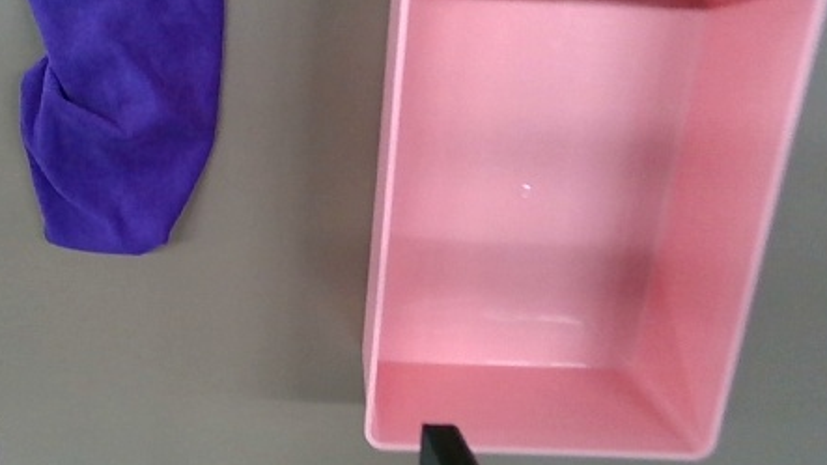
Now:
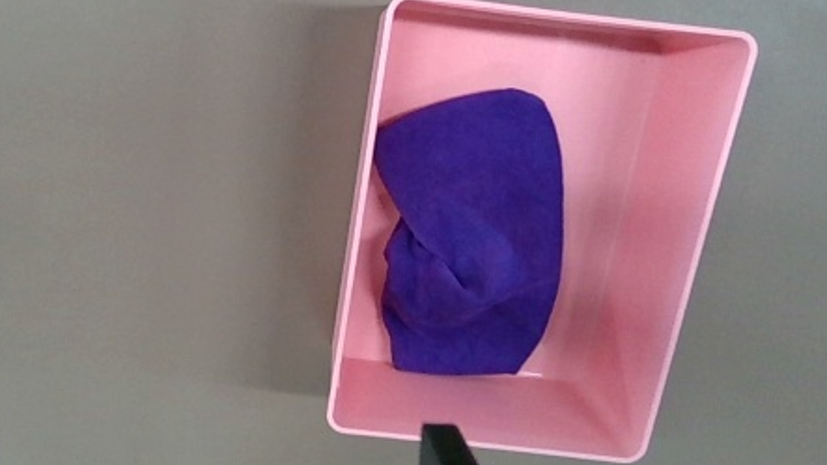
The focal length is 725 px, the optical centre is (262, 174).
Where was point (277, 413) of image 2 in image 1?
[308, 424]
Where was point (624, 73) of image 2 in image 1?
[664, 34]
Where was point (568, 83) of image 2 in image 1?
[604, 49]
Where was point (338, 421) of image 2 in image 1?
[376, 433]
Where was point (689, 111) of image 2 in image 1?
[744, 72]
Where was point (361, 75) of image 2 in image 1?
[375, 58]
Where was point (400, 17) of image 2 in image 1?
out of view
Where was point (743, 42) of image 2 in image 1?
out of view
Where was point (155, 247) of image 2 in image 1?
[165, 260]
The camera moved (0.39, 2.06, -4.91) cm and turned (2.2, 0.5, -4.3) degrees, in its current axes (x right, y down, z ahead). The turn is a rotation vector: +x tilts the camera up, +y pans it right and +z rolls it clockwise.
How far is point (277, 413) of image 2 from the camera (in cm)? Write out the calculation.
Same point in image 1: (308, 424)
Lens distortion: small
Without the rotation = (308, 424) rotated by (-2.2, -0.5, 4.3) degrees = (282, 458)
Disparity in y = 458 − 413 = 45 px
Pixels from centre = 458 − 174 = 284 px
Depth = (focal length × move down − pixels from centre × move ahead) ÷ disparity = (725 × 2.06 − 284 × (-4.91)) ÷ 45 = (1493.5 − (-1394.44)) ÷ 45 = 2887.94 ÷ 45 = 64.2 cm
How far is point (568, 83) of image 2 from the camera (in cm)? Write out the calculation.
Same point in image 1: (604, 49)
Lens distortion: small
Without the rotation = (604, 49) rotated by (-2.2, -0.5, 4.3) degrees = (602, 103)
Disparity in x = 602 − 568 = 34 px
Pixels from centre = 602 − 262 = 340 px
Depth = (focal length × move right − pixels from centre × move ahead) ÷ disparity = (725 × 0.39 − 340 × (-4.91)) ÷ 34 = (282.75 − (-1669.4)) ÷ 34 = 1952.15 ÷ 34 = 57.4 cm
